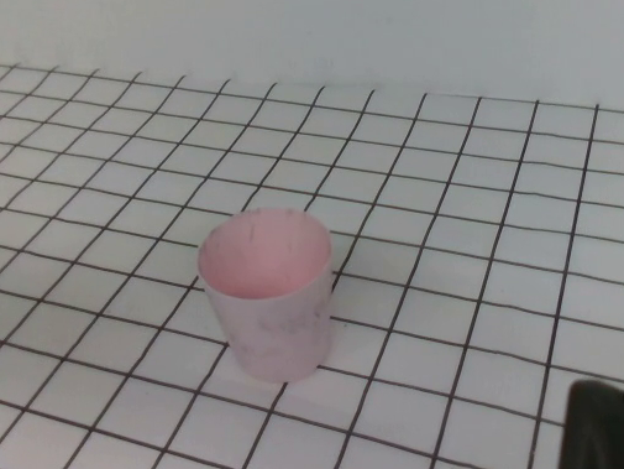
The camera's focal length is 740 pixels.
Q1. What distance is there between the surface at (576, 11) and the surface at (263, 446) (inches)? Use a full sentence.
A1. As the crow flies, the surface at (576, 11) to the surface at (263, 446) is 16.0 inches.

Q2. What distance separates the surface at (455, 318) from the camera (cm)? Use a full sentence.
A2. From where the picture was taken, the surface at (455, 318) is about 48.6 centimeters away.

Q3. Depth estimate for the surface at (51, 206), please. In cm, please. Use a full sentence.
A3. Looking through the camera, the surface at (51, 206) is about 60.1 centimeters away.

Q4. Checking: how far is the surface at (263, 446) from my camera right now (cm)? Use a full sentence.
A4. In this image, the depth of the surface at (263, 446) is roughly 42.6 centimeters.

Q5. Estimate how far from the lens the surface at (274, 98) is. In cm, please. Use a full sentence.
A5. Relative to the camera, the surface at (274, 98) sits at a depth of 69.1 centimeters.

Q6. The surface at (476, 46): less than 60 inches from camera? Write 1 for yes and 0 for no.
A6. 1

